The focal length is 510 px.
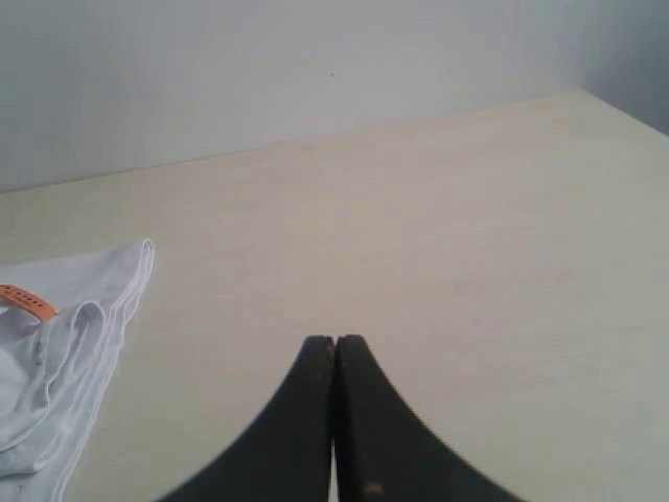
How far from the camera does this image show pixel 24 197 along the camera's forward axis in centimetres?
62.2

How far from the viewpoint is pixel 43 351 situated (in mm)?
391

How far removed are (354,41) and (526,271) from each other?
1.085 feet

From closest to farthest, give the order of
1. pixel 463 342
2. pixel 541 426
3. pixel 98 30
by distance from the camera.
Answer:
1. pixel 541 426
2. pixel 463 342
3. pixel 98 30

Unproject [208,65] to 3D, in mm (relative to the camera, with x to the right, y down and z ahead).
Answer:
(-139, -187, 581)

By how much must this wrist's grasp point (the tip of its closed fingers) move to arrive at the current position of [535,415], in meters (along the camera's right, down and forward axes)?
(0.115, 0.072, 0.179)

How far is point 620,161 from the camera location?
517 millimetres

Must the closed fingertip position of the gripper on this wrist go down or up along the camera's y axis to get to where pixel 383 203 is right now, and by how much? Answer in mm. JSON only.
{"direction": "up", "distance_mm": 62}

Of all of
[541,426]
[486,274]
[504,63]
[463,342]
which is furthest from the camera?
[504,63]

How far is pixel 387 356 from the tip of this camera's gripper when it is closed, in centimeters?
23.7

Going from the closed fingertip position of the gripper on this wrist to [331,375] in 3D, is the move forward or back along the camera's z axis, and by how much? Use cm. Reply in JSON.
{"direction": "back", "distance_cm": 2.4}

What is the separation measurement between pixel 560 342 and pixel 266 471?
0.319 m

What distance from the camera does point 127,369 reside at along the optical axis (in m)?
0.369

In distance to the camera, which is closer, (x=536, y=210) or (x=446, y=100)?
(x=536, y=210)

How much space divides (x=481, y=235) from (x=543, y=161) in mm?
150

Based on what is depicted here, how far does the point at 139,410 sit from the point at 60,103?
0.401 meters

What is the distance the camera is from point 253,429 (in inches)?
3.08

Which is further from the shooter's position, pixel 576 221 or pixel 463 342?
pixel 576 221

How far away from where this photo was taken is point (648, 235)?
0.418m

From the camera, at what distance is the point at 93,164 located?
2.081 ft

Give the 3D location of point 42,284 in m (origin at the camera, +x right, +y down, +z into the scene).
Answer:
(-0.260, 0.047, 0.466)

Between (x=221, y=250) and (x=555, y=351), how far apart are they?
0.291 meters

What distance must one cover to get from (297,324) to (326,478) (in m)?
0.321

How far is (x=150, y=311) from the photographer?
0.418 metres

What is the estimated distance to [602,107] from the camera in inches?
24.71

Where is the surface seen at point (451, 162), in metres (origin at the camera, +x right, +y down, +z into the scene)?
(0.129, -0.076, 0.561)

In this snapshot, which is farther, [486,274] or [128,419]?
[486,274]
